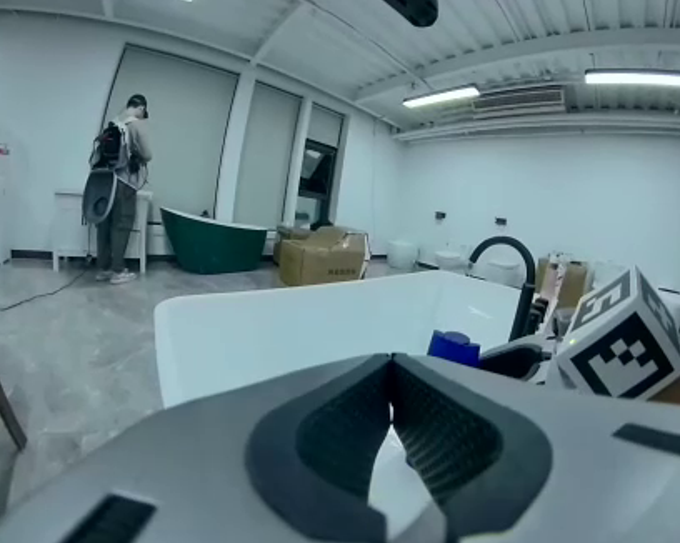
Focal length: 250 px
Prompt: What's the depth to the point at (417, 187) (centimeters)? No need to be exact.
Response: about 443 cm

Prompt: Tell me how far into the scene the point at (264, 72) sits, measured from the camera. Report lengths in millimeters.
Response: about 2844 mm

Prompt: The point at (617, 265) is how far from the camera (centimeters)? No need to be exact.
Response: about 190 cm

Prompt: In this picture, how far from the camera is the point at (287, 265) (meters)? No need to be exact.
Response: about 2.76 m

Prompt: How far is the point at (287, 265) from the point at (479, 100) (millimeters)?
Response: about 3364 mm

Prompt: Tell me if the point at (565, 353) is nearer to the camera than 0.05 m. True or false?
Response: false

